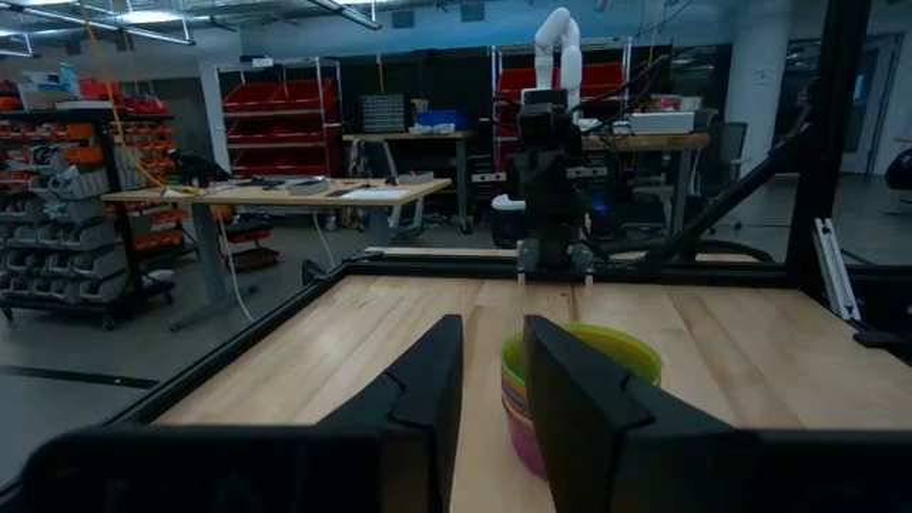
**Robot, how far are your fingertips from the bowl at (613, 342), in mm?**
299 millimeters

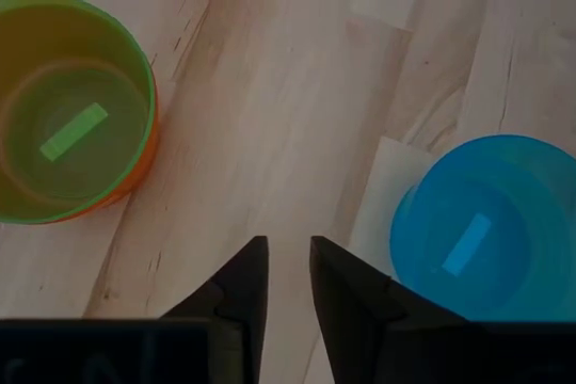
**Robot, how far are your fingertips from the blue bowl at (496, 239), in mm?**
189 millimeters

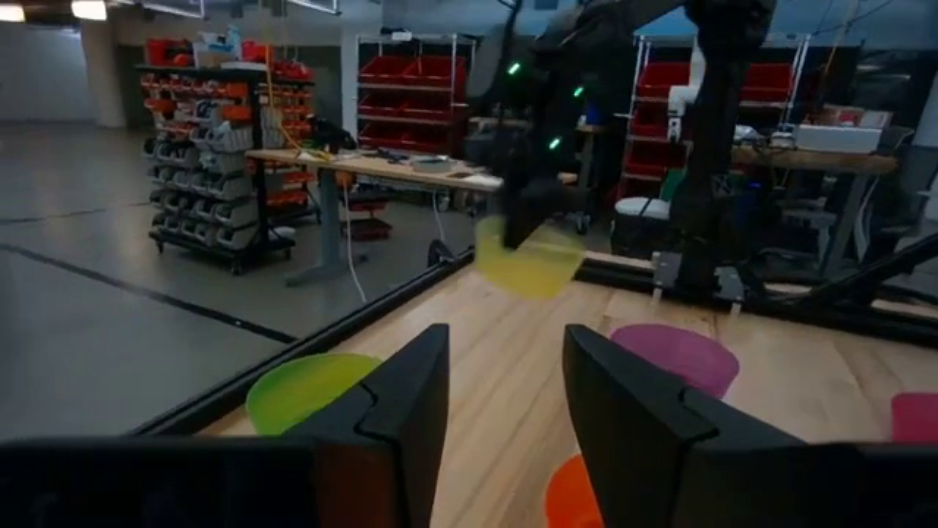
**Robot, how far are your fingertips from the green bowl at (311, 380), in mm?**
346 millimeters

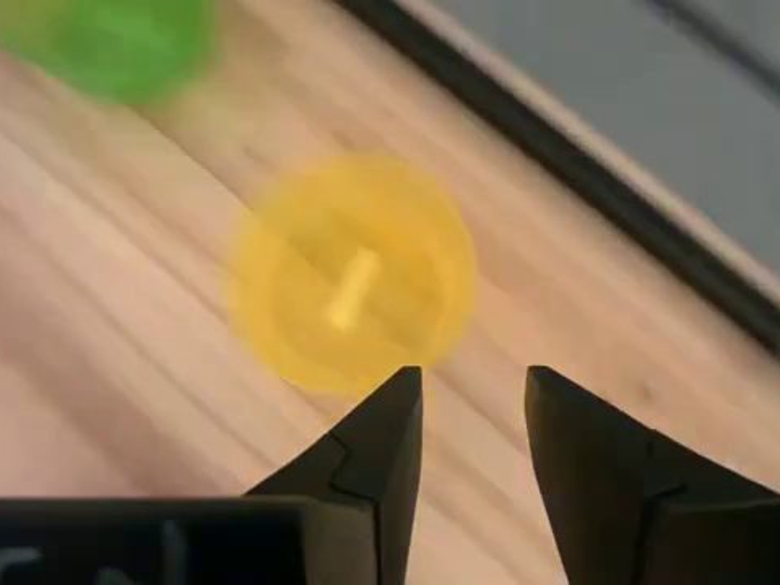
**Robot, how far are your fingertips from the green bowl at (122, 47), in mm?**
317 millimeters

